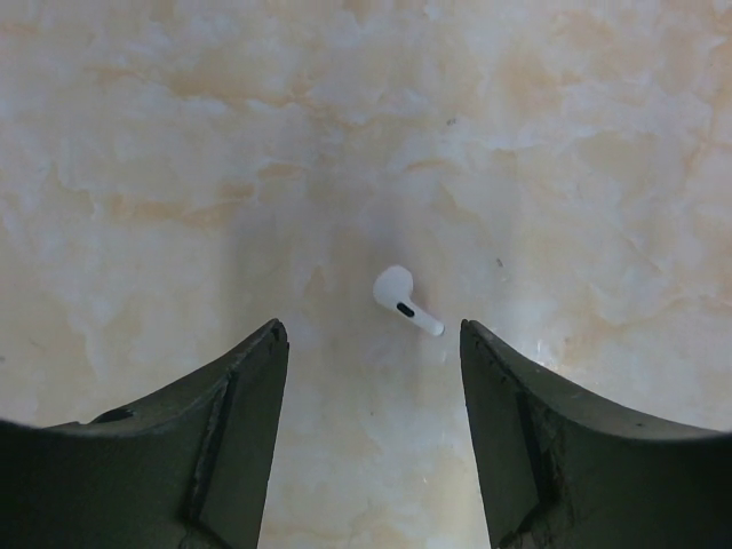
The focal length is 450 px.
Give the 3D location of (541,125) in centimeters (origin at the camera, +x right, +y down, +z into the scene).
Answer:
(6.6, -5.8, 17.2)

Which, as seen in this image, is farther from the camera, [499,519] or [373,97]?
[373,97]

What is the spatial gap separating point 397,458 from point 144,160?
0.504 ft

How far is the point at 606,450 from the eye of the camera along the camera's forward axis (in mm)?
55

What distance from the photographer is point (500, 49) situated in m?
0.171

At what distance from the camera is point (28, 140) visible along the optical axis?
172 mm

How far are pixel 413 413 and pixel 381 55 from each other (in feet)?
0.460

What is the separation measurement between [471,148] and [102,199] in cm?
14.5

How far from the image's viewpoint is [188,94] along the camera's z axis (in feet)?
0.563

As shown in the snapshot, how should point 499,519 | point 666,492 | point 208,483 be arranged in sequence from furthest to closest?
point 499,519 > point 208,483 > point 666,492

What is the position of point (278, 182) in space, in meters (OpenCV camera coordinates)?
(-0.036, -0.036, 0.173)

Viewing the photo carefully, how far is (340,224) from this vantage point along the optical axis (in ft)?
0.571

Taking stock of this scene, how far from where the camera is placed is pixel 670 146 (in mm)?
173

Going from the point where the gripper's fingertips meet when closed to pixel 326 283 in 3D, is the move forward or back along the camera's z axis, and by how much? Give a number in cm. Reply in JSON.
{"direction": "forward", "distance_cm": 2.6}

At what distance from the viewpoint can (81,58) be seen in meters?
0.171

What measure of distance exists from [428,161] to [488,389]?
9.6 cm

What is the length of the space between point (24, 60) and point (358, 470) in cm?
20.7

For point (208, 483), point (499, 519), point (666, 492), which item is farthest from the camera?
point (499, 519)

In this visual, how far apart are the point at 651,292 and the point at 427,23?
137 millimetres

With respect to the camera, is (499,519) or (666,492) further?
(499,519)

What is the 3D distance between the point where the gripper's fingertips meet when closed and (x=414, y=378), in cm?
3.8

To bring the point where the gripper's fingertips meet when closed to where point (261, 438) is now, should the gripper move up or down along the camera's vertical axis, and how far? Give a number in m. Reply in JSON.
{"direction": "down", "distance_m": 0.023}

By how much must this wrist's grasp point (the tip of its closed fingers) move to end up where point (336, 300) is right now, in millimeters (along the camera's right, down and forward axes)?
(-15, -9, 26)

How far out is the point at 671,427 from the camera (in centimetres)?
6.5

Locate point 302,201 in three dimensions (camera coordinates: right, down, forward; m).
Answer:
(-0.027, -0.028, 0.174)

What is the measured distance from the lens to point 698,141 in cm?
17.3

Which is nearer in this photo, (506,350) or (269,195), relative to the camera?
(506,350)
